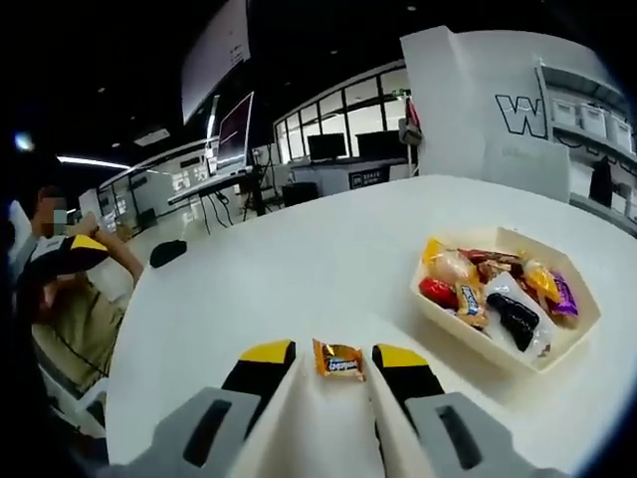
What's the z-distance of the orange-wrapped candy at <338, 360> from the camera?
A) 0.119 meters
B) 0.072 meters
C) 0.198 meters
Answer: A
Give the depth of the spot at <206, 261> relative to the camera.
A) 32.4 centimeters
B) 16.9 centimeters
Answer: A
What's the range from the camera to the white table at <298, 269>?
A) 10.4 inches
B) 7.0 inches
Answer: A
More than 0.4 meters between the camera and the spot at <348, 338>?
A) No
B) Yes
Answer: A
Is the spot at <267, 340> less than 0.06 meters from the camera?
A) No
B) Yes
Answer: A
